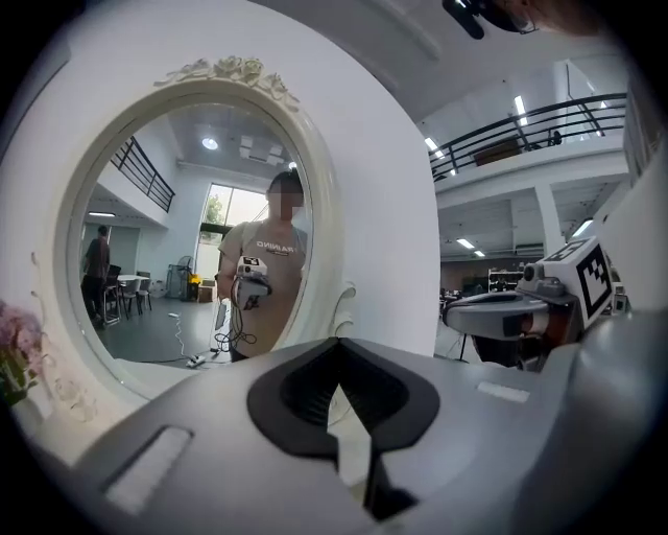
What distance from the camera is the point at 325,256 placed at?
24.7 cm

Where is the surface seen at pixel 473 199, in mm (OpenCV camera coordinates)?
(2041, -981, 1817)

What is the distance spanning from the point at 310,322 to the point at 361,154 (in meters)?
0.42

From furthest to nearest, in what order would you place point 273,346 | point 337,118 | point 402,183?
point 402,183 > point 337,118 > point 273,346

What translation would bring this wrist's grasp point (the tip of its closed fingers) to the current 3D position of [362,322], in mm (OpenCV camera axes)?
(56, 88, 260)

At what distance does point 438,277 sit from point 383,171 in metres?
0.53

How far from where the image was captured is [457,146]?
6.583 ft

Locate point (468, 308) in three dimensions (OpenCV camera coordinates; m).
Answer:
(0.128, 0.043, 0.125)

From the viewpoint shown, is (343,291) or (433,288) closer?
(343,291)

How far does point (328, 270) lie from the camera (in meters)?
0.25

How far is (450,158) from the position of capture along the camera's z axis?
221.6cm

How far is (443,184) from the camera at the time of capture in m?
2.16

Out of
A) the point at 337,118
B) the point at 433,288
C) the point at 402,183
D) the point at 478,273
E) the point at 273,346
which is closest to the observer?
the point at 273,346

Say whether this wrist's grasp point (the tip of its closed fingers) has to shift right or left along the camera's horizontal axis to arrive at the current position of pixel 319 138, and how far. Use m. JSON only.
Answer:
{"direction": "left", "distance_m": 0.039}

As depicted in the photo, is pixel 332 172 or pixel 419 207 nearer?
pixel 332 172

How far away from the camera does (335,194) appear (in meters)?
0.26

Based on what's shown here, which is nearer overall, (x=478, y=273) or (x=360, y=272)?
(x=360, y=272)

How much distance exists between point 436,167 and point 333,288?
356.8 cm

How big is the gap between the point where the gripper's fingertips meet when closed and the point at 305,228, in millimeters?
192

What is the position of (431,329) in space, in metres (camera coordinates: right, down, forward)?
(0.424, 0.291, 0.613)

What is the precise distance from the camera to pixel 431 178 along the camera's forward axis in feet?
2.27

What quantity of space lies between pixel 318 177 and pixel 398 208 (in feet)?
1.01

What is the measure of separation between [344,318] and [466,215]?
366.6 cm

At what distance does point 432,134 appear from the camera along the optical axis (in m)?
2.99

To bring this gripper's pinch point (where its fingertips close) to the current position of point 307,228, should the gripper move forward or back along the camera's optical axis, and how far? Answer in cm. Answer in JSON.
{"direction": "forward", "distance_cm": 14.3}

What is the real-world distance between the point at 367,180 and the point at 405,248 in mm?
237

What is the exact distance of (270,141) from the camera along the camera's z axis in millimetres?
238
